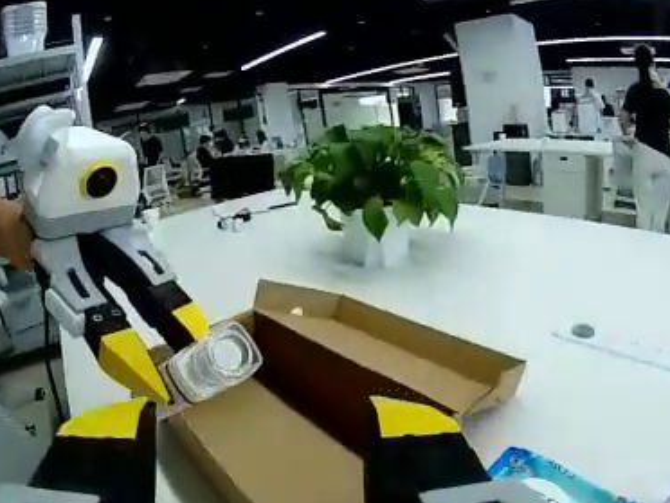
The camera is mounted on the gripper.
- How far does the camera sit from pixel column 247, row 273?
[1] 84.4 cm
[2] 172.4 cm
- 1
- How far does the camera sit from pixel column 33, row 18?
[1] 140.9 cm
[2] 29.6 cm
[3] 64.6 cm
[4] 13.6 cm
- 1
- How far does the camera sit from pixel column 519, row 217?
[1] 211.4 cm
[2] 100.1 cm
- 2
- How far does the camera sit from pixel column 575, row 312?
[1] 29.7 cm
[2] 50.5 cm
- 2
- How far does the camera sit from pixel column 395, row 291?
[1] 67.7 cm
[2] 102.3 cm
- 1
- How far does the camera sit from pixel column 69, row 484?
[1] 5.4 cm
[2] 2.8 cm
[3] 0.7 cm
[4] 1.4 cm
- 1
